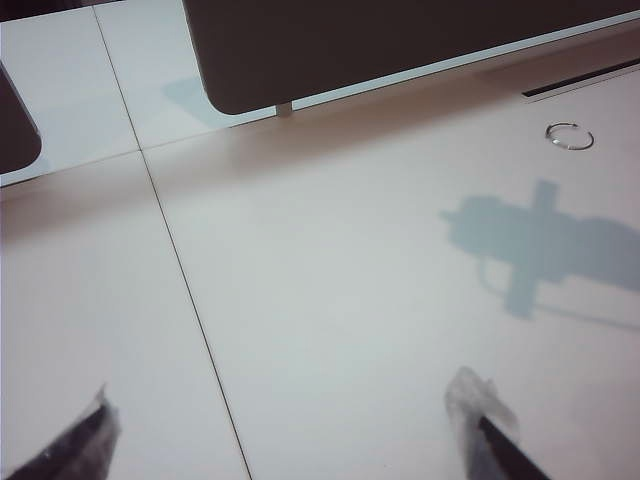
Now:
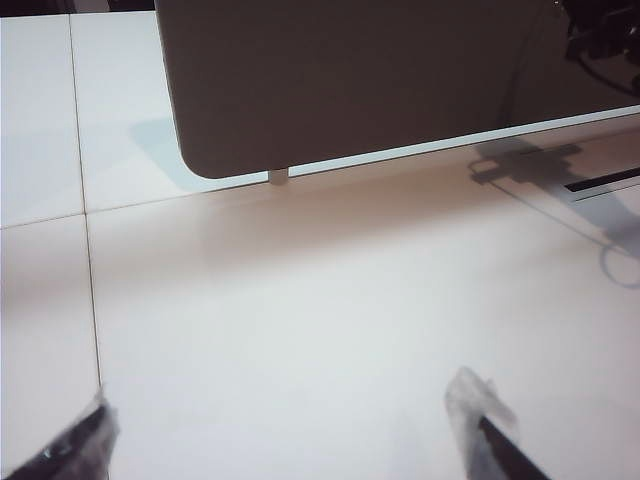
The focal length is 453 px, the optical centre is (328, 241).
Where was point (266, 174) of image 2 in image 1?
[274, 109]
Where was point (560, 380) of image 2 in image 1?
[500, 221]
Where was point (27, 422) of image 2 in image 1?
[131, 272]
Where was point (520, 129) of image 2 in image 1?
[494, 51]
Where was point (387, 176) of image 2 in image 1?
[374, 101]
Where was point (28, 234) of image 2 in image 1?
[102, 167]
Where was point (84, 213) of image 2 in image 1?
[140, 150]
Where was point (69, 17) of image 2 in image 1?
[93, 8]
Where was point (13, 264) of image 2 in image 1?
[97, 187]
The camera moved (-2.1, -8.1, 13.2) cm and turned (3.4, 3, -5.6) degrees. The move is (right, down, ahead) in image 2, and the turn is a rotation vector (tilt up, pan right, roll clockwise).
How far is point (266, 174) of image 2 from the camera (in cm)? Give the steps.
Same point in image 1: (274, 109)
Lens distortion: small
With the camera's turn undone = (274, 109) rotated by (-3.4, -3, 5.6) degrees = (263, 131)
Parallax in y = 131 - 174 = -43 px
Pixels from centre = 131 - 241 = -110 px
Depth = (focal length * move down - pixels from centre * move ahead) / parallax = (453 * (-8.1) - (-110) * 13.2) / (-43) = (-3669.3 - (-1452)) / (-43) = -2217.3 / (-43) = 51.6 cm
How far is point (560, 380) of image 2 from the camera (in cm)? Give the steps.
Same point in image 1: (500, 221)
Lens distortion: small
With the camera's turn undone = (500, 221) rotated by (-3.4, -3, 5.6) degrees = (473, 263)
Parallax in y = 263 - 380 = -117 px
Pixels from centre = 263 - 241 = 22 px
Depth = (focal length * move down - pixels from centre * move ahead) / parallax = (453 * (-8.1) - 22 * 13.2) / (-117) = (-3669.3 - 290.4) / (-117) = -3959.7 / (-117) = 33.8 cm
